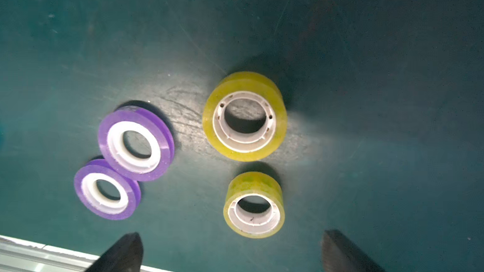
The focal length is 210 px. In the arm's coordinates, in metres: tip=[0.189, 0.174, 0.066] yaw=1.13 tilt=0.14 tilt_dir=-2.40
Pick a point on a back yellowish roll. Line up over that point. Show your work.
Back yellowish roll: at (244, 116)
Spot straight below the gripper: (240, 168)
Offset right in the picture ≈ 0.002 m
Offset up in the picture ≈ 0.038 m
Picture right, in the arm's axes = (cos(yaw), sin(yaw)) = (cos(1.13), sin(1.13)) = (0.427, 0.904)
Picture up, in the arm's axes = (-sin(yaw), cos(yaw)) = (-0.904, 0.427)
Move = offset right × picture right + offset up × picture up = 0.002 × (0.427, 0.904) + 0.038 × (-0.904, 0.427) = (-0.033, 0.018) m
Target = tip + move = (0.189, 0.174) + (-0.033, 0.018) = (0.156, 0.192) m
Length of the move = √((-0.033)² + 0.018²) = 0.038 m
Already lined up (within 0.02 m)? 0.038 ≥ 0.02, so no
